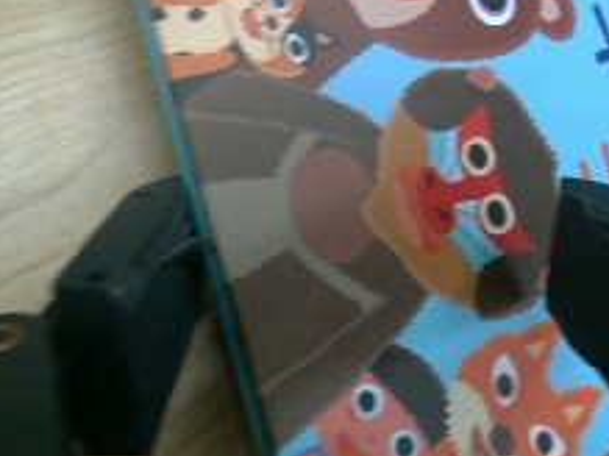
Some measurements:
> Out of the cover at pixel 451,57 and the spot at pixel 109,362, which one is the farther away?
the cover at pixel 451,57
> distance from camera to the spot at pixel 37,318 in centimetres?
~7 centimeters
> For this image, determine the depth of the spot at pixel 107,148. Measure in centimetres.
~11 centimeters
> distance from the cover at pixel 451,57 to the spot at pixel 37,318 in centimetres?
~8 centimeters
> The spot at pixel 1,332 and the spot at pixel 596,426: which is further from the camera?
the spot at pixel 596,426
> Looking at this photo, what's the depth of the spot at pixel 112,57 in centimetres?
~11 centimeters
> distance camera the spot at pixel 451,368
Measure in centimetres.
~10 centimeters
